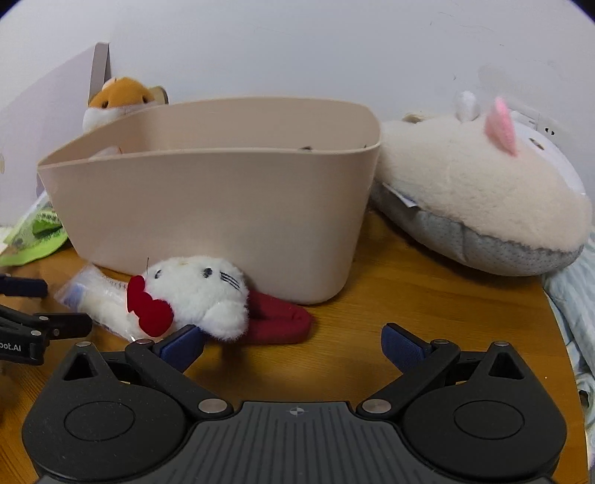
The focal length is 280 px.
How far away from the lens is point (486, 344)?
0.566ft

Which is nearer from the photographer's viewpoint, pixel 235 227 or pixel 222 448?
pixel 222 448

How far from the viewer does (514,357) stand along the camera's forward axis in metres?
0.068

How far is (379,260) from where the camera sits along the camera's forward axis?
246 mm

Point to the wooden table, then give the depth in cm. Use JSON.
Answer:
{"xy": [427, 316], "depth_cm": 19.7}

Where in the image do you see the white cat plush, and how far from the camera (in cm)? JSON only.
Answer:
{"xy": [201, 290], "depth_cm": 13.7}

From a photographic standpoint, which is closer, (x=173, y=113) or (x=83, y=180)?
(x=83, y=180)

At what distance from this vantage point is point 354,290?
0.712ft

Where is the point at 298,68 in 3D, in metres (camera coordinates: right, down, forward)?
(0.000, -0.315, 0.378)

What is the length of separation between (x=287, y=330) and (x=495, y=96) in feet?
1.573

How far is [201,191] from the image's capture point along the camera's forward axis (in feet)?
0.437

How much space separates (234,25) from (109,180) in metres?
0.411

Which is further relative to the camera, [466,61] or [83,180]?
[466,61]

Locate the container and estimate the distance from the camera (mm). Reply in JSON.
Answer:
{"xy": [208, 208], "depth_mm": 140}

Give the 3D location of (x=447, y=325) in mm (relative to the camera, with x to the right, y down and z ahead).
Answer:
(116, 50, 189)

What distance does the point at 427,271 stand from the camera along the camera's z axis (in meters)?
0.236

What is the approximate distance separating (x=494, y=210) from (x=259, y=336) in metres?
0.184

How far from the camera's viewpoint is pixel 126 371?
75 millimetres

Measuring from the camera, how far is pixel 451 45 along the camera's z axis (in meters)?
0.286

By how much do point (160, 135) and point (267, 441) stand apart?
380 mm
